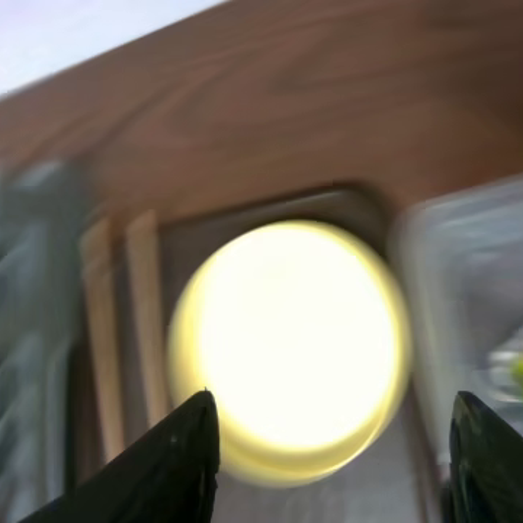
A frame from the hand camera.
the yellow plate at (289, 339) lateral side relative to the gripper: left
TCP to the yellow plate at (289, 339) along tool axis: 0.233 m
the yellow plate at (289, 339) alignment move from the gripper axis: 0.031 m left, 0.135 m down
